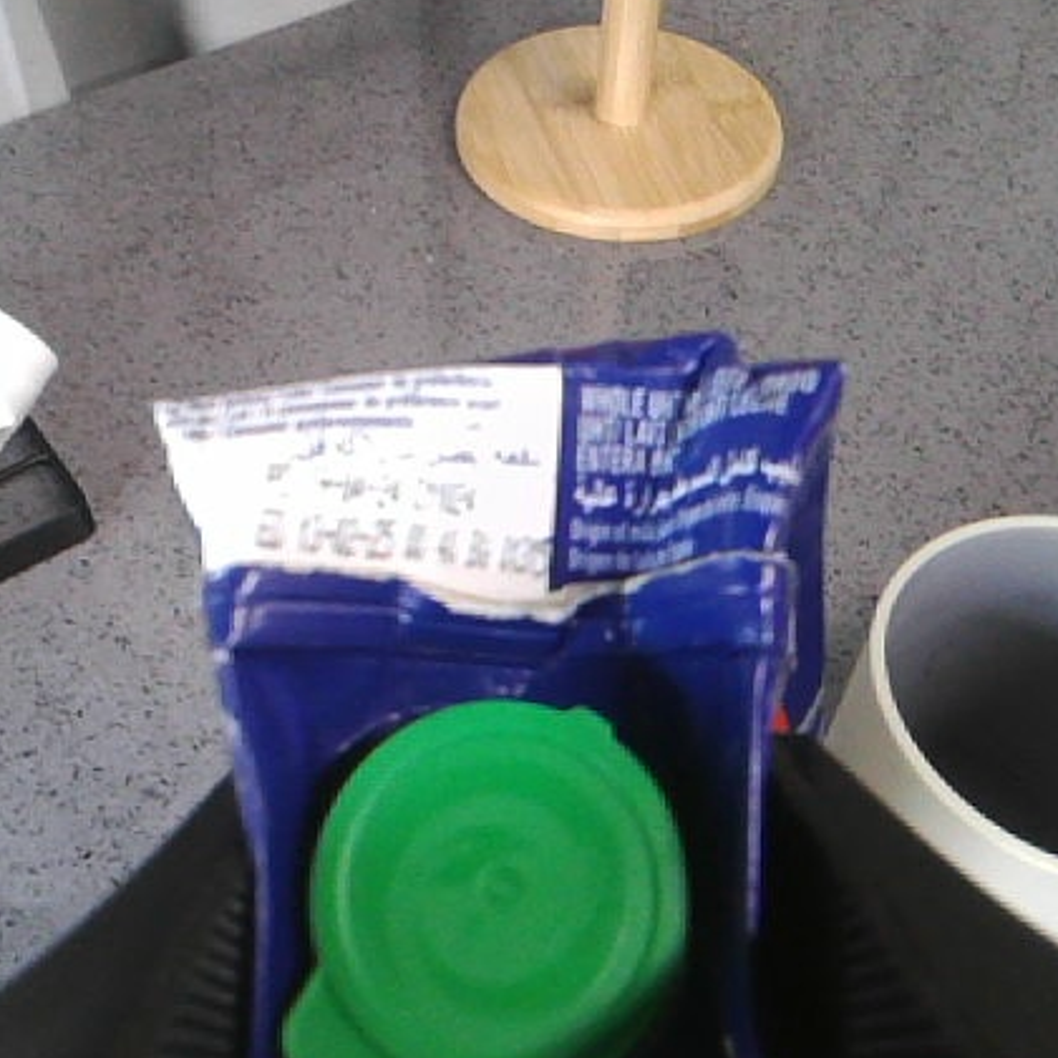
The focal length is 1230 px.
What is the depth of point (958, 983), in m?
0.075
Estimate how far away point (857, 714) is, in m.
0.259
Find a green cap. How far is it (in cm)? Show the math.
Pixel: (494, 930)
Endpoints: (310, 901), (678, 972)
Size in the image = √((678 − 310)² + (972 − 901)²) = 375 px
Actual size ≈ 2.7 cm
Depth = focal length × actual size ÷ size in the image = 1230 × 2.7 ÷ 375 = 8.9 cm
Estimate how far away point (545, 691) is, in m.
0.100
